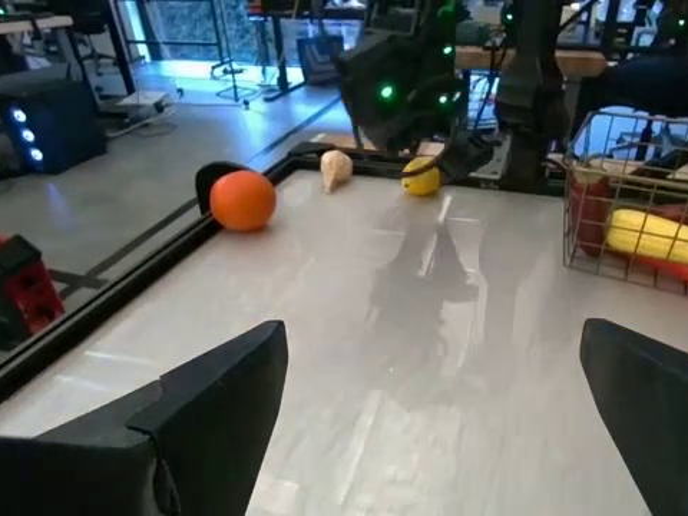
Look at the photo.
Between the spot at (407, 314) and the spot at (551, 122), the greater distance from the camera belongs to the spot at (551, 122).
The depth of the spot at (95, 135) is 3.313 metres.
Between the spot at (5, 327) and the spot at (52, 98), the more distant from the lens is the spot at (52, 98).
The camera depth at the spot at (453, 480) is 0.289 metres.
From where the picture was taken, the spot at (310, 330) is about 0.425 metres away.
The 3D distance between the spot at (551, 122) and the spot at (453, 480) comes to 0.478 metres.
